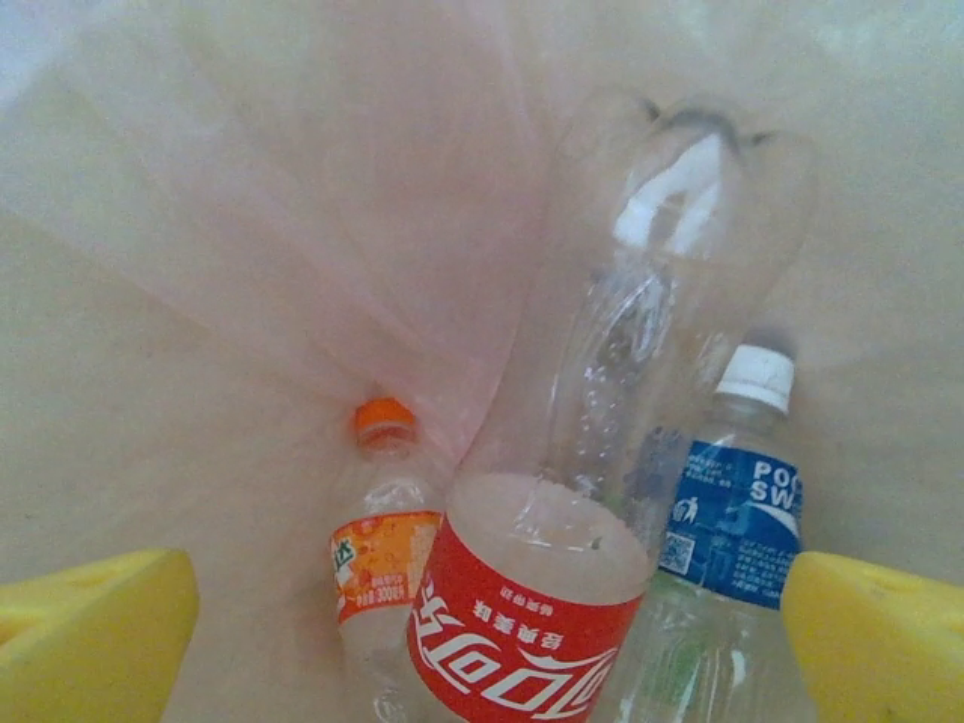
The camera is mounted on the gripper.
would 200 mm of forward travel leave the gripper short of the blue-labelled bottle
True or false?
Answer: False.
Say whether the arm needs to shift left or right to align with the blue-labelled bottle.
Answer: Right.
